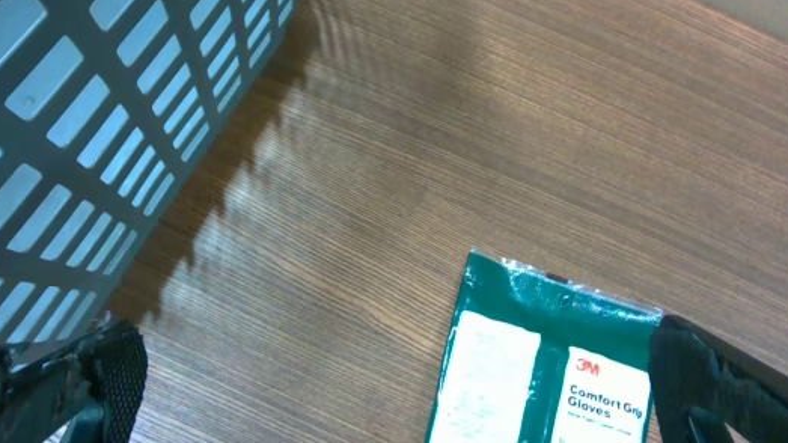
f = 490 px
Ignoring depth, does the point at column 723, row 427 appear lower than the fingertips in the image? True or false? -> true
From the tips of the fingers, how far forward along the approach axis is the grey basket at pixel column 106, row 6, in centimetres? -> 9.3
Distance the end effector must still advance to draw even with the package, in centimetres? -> 14.2
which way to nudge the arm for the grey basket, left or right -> left
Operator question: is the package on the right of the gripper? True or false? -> true
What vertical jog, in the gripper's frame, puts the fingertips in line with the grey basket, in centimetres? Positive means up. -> 5.1
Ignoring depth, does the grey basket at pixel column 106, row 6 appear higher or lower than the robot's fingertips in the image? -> higher
